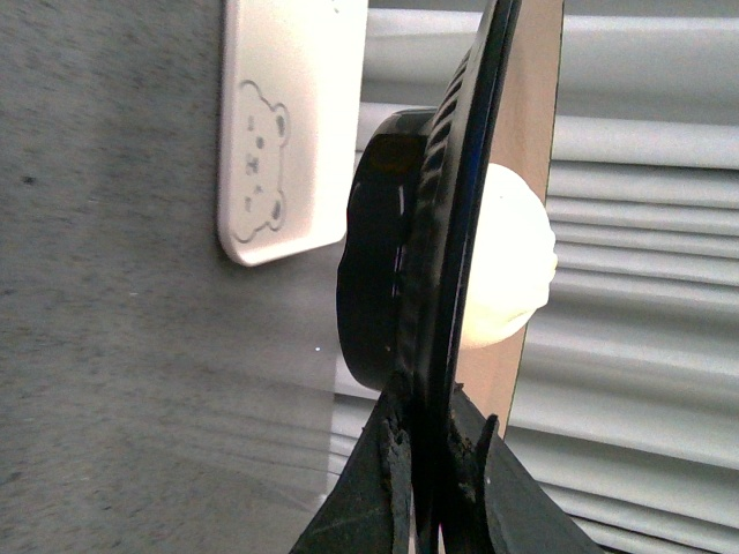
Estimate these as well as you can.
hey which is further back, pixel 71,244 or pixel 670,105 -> pixel 670,105
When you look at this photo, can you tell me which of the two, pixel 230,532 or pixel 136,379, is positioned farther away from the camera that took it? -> pixel 230,532
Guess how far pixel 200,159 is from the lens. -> 27.8 centimeters
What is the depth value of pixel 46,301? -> 18.7 centimeters
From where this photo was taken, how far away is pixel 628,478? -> 57.6 centimeters
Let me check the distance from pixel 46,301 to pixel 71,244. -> 2.6 centimeters
